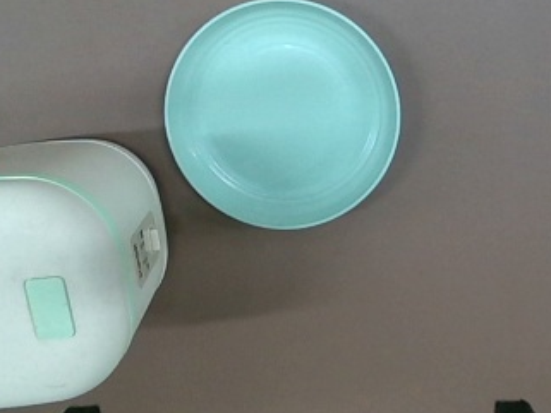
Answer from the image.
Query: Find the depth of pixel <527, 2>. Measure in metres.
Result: It's about 0.535 metres away.
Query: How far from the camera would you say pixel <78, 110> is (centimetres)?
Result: 60.1 centimetres or so.
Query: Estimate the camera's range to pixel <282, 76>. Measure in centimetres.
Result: Looks like 56.8 centimetres.
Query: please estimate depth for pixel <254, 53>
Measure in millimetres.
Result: Estimated at 563 millimetres.
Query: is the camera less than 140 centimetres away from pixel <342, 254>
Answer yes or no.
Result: yes
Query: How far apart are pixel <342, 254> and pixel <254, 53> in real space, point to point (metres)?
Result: roughly 0.202 metres
